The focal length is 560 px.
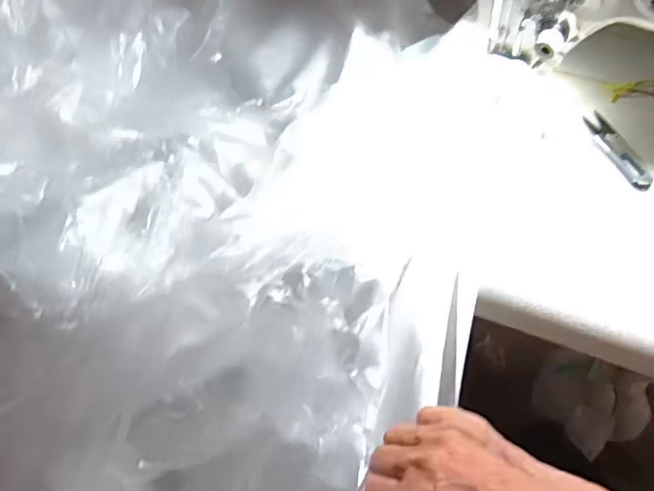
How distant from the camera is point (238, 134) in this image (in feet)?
1.409

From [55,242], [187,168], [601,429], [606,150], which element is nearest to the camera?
[55,242]

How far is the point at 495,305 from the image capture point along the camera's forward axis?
0.393 meters

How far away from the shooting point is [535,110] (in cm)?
48.5

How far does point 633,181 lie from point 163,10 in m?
0.417

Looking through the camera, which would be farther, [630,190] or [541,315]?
[630,190]

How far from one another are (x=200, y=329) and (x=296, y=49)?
27.8 centimetres

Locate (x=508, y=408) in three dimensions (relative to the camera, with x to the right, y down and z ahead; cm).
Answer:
(27.1, 24.2, 81.6)

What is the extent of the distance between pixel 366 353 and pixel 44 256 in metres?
0.203

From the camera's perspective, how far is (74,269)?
362mm

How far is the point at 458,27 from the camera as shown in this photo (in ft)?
1.620

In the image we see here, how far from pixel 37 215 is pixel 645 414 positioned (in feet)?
1.721

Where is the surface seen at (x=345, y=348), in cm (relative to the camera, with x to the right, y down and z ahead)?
(1.2, 6.1, 33.5)

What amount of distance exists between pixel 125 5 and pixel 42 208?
0.743 ft

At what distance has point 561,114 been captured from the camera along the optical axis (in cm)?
48.4

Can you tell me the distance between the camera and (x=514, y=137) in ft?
1.541

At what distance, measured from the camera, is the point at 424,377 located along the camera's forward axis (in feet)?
1.258

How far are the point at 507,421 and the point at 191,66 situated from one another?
25.71 inches

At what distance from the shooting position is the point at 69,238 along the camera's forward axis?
1.179ft

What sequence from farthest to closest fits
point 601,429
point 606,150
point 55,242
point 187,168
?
point 601,429
point 606,150
point 187,168
point 55,242

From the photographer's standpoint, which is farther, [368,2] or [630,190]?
[368,2]

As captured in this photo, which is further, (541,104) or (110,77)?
(541,104)

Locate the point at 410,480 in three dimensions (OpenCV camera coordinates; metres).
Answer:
(0.047, 0.129, 0.308)
